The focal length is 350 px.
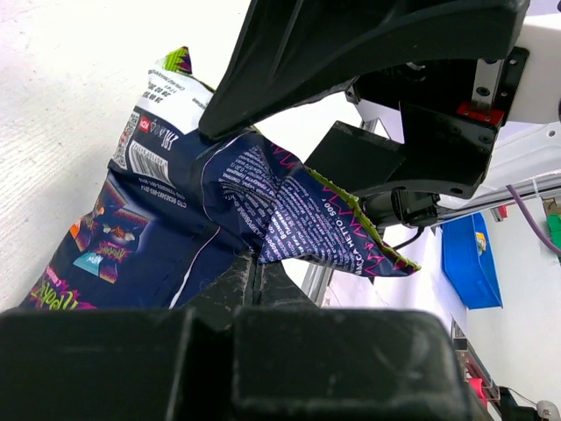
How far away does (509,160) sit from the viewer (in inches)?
16.45

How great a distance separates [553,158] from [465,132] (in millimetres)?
312

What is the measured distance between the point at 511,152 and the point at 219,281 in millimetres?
448

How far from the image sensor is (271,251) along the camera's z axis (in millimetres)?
125

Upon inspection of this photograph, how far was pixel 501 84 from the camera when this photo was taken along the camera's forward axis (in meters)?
0.149

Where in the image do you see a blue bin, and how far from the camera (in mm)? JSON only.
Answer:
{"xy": [471, 260], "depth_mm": 846}

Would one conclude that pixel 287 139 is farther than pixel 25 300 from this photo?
Yes

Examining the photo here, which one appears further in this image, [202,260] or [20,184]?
[20,184]

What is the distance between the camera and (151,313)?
0.112 feet

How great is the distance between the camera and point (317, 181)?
14.0 centimetres

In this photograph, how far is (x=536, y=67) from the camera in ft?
0.447

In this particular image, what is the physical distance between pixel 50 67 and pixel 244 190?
0.240 metres

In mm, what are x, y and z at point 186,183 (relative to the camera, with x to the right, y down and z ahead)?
(-38, -13, 149)

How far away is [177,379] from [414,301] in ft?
2.459

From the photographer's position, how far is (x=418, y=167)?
203 millimetres

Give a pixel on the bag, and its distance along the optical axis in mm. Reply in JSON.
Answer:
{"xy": [166, 219], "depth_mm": 174}

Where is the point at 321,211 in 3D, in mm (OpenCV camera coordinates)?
(19, -1, 135)

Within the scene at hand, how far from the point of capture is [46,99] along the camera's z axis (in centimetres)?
26.4

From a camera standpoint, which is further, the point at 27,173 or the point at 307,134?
the point at 307,134
